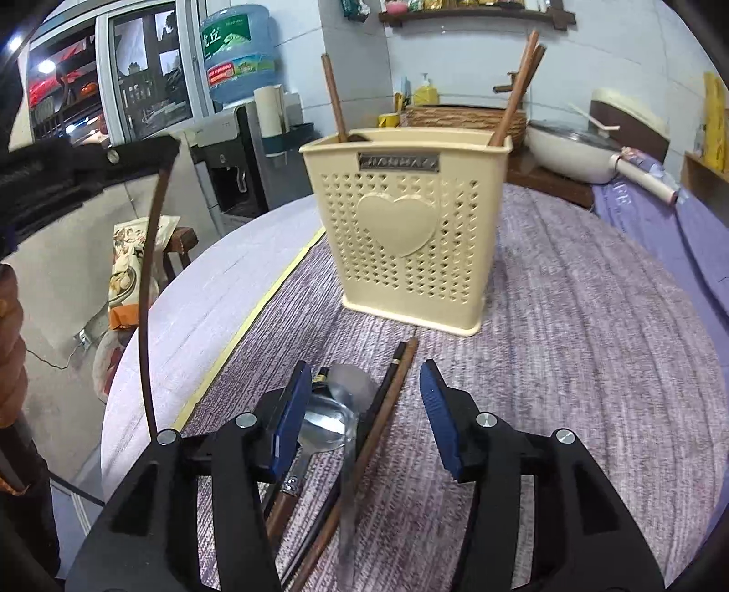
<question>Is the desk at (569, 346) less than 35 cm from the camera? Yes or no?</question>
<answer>Yes.</answer>
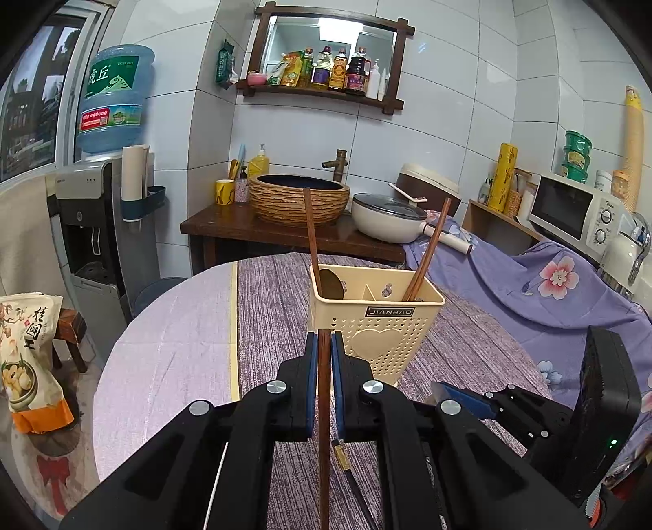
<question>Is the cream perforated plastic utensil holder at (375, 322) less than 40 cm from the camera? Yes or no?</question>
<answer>Yes.</answer>
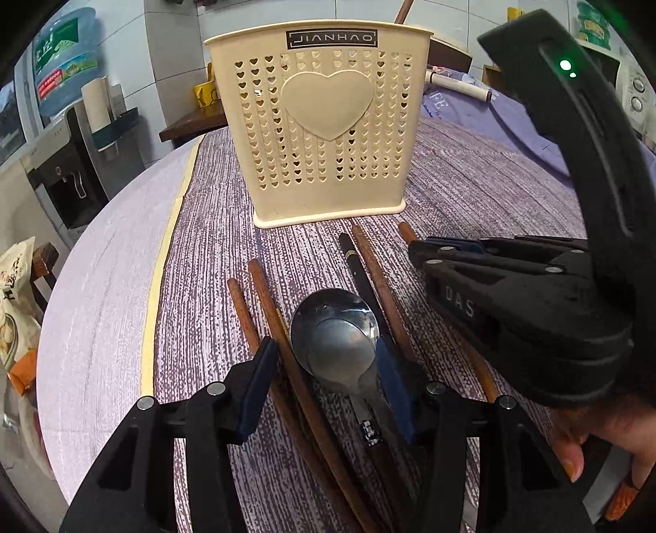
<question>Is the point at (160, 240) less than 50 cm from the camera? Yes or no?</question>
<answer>Yes.</answer>
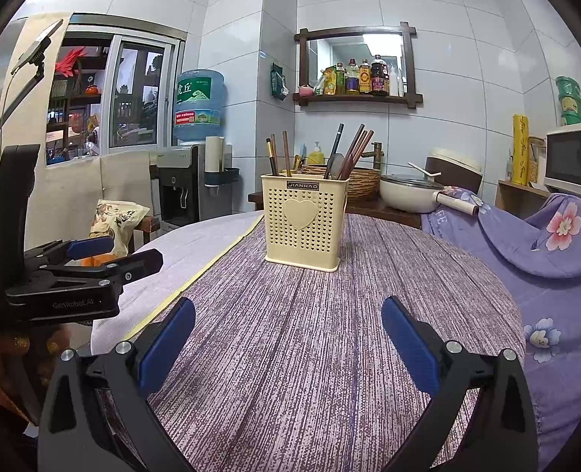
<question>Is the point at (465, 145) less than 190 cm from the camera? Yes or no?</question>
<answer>Yes.</answer>
